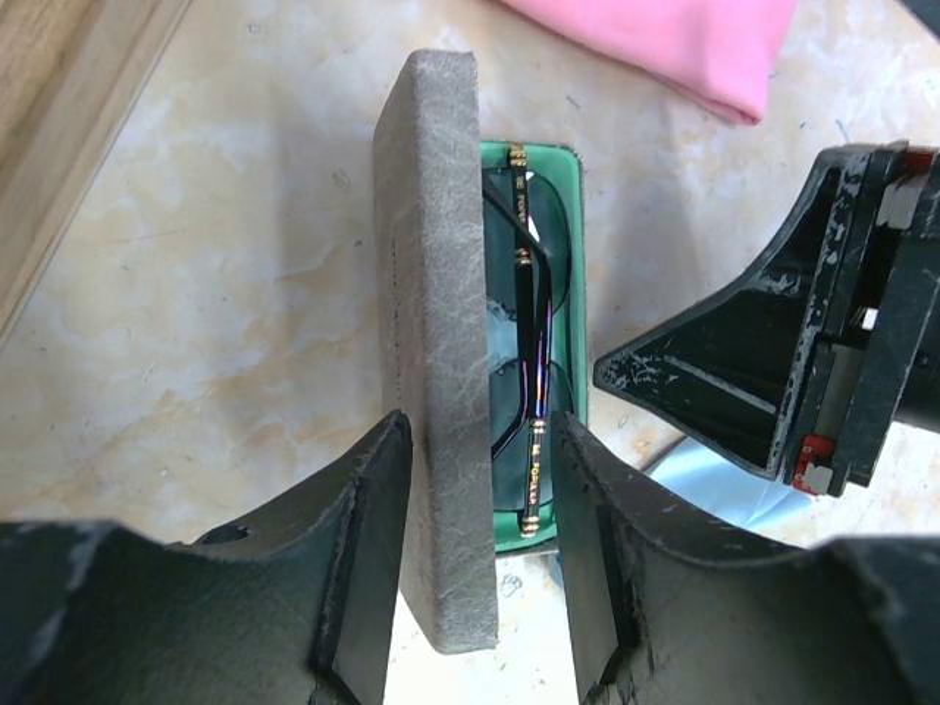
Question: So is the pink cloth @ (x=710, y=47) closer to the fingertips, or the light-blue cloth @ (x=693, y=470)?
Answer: That would be the light-blue cloth.

